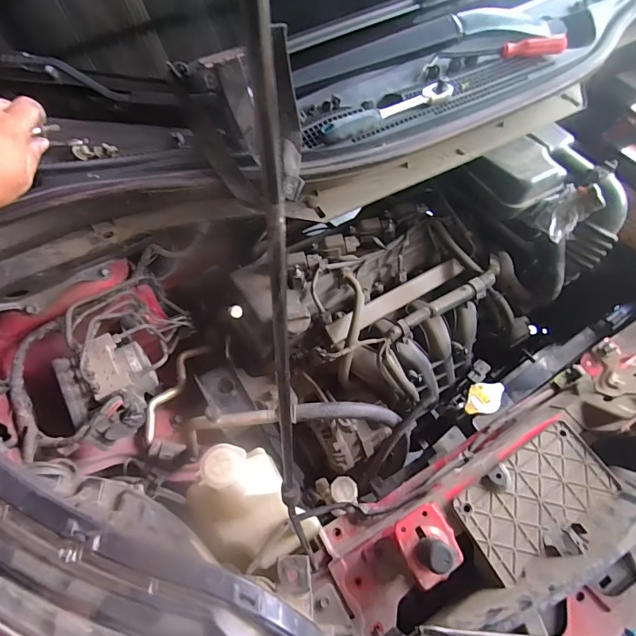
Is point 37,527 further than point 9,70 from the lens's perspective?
No

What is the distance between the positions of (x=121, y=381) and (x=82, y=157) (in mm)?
286

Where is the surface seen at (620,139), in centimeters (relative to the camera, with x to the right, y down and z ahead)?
(58.5, -34.6, 80.5)

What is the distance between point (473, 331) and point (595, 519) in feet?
1.123

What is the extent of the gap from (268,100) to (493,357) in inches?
30.18

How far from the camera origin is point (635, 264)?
2.936 ft

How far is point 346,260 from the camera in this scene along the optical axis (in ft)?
2.421

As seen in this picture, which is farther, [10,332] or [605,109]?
[605,109]

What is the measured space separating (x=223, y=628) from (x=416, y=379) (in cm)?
46.3

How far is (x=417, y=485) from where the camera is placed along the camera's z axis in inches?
21.35

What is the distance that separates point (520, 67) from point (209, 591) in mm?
725

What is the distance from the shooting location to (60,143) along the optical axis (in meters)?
0.455

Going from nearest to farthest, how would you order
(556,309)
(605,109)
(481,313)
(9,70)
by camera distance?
(9,70), (481,313), (605,109), (556,309)

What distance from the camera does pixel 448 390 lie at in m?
0.760

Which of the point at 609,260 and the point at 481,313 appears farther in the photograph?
the point at 609,260

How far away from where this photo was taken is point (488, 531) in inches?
18.67

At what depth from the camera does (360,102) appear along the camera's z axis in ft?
1.799

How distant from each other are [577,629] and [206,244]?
0.868 meters

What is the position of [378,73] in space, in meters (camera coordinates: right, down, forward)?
(0.081, -0.326, 0.554)

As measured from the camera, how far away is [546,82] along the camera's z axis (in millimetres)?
578

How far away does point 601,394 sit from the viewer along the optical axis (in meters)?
0.555

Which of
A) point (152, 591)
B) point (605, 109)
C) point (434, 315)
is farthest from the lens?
point (605, 109)

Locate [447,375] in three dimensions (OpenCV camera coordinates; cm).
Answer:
(23.4, 10.3, 75.3)
